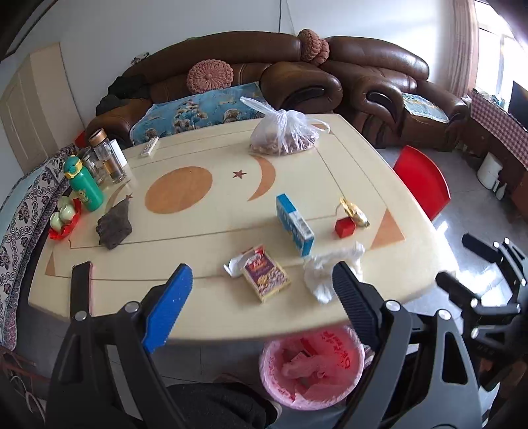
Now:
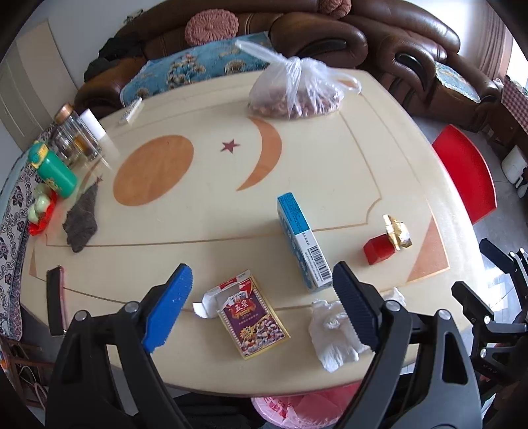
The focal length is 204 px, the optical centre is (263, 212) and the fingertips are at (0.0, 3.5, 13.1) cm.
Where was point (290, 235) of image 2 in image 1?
[285, 216]
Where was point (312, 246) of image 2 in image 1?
[300, 218]
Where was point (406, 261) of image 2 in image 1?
[368, 236]
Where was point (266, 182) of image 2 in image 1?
[267, 194]
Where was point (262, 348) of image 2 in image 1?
[273, 289]
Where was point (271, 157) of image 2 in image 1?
[269, 180]
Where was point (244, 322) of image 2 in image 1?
[259, 273]
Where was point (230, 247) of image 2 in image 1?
[245, 234]
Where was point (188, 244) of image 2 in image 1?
[214, 234]
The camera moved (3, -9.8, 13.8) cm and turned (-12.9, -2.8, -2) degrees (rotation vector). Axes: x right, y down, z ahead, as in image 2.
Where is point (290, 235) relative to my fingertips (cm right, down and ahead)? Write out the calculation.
In image 1: (285, 216)
Lens distortion: small
With the camera's turn undone = (285, 216) rotated by (12.9, 2.8, 2) degrees = (296, 170)
Disparity in y = 170 − 235 = -65 px
Pixels from centre = 170 − 212 = -42 px
Depth = (focal length × move down − pixels from centre × move ahead) / disparity = (204 × (-9.8) − (-42) × 13.8) / (-65) = (-1999.2 − (-579.6)) / (-65) = -1419.6 / (-65) = 21.8 cm
Right of the camera = (x − centre x) × depth / focal length = (290 − 263) × 21.8 / 204 = 2.9 cm
Down from the camera = (y − centre y) × depth / focal length = (235 − 212) × 21.8 / 204 = 2.5 cm
Offset = (right, down, depth) − fingertips = (2.9, 2.5, 21.8) − (0.0, 3.5, 13.1) = (2.9, -1.0, 8.7) cm
Between the fingers? no
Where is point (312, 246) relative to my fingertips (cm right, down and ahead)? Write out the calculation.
In image 1: (300, 218)
Lens distortion: small
With the camera's turn undone = (300, 218) rotated by (12.9, 2.8, 2) degrees = (312, 173)
Disparity in y = 173 − 246 = -73 px
Pixels from centre = 173 − 212 = -39 px
Depth = (focal length × move down − pixels from centre × move ahead) / disparity = (204 × (-9.8) − (-39) × 13.8) / (-73) = (-1999.2 − (-538.2)) / (-73) = -1461 / (-73) = 20.0 cm
Right of the camera = (x − centre x) × depth / focal length = (312 − 263) × 20.0 / 204 = 4.8 cm
Down from the camera = (y − centre y) × depth / focal length = (246 − 212) × 20.0 / 204 = 3.3 cm
Offset = (right, down, depth) − fingertips = (4.8, 3.3, 20.0) − (0.0, 3.5, 13.1) = (4.8, -0.2, 6.9) cm
Between the fingers? no
